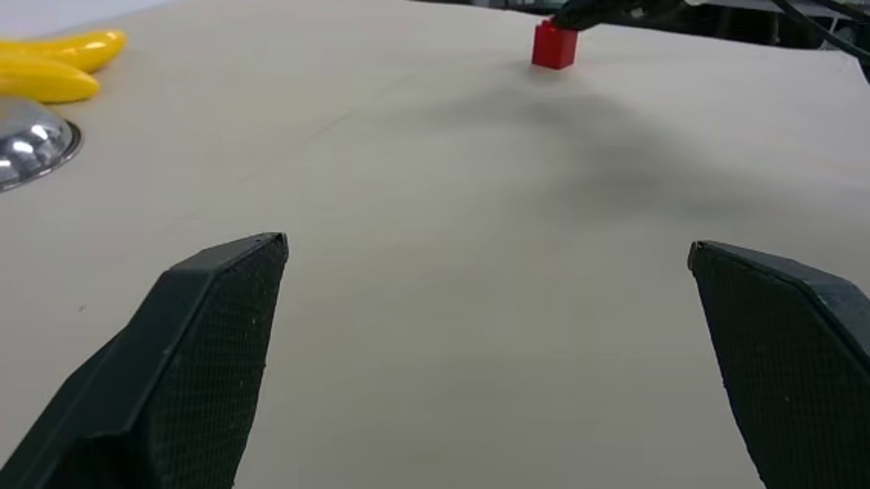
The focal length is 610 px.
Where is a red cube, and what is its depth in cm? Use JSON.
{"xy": [555, 46], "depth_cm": 58.3}
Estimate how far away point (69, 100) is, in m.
0.469
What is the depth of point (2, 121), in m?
0.389
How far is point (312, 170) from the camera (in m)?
0.397
